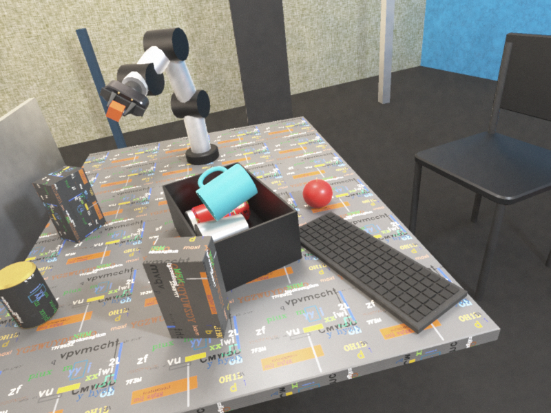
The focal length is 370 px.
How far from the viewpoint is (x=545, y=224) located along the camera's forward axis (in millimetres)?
1741

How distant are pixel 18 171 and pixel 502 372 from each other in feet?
5.352

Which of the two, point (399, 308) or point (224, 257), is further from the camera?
point (224, 257)

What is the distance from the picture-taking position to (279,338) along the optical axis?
61.7 cm

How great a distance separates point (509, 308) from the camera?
1.353m

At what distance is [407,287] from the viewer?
66.0 centimetres

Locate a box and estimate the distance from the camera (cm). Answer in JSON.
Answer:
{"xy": [189, 286], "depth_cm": 57.1}

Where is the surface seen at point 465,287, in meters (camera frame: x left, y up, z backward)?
(-0.755, -0.321, -1.463)

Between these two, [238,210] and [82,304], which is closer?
[82,304]

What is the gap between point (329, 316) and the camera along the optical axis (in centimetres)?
64.5

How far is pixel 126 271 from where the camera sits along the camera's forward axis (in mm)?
815

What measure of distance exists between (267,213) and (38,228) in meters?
0.815

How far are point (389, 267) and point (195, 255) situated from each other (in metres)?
0.375

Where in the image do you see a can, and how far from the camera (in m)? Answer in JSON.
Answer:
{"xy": [26, 295], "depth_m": 0.665}

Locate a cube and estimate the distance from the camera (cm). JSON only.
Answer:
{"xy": [115, 111], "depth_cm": 87.8}

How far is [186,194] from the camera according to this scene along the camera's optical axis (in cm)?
92.3

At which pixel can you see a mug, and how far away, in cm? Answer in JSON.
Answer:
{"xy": [226, 190], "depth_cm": 75.3}

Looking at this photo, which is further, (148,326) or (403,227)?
(403,227)

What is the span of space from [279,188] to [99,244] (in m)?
0.495

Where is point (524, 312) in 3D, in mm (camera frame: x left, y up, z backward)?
(-898, -384, -1331)

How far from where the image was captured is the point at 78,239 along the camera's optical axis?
930 mm
